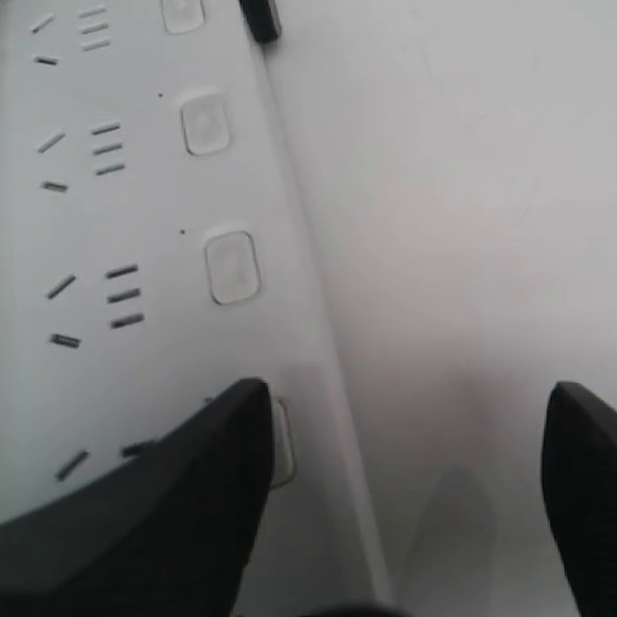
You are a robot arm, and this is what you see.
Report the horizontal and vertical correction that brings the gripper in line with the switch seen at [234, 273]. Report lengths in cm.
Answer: Left by 3.9 centimetres; up by 2.4 centimetres
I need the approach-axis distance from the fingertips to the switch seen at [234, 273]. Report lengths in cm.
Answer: 3.8 centimetres
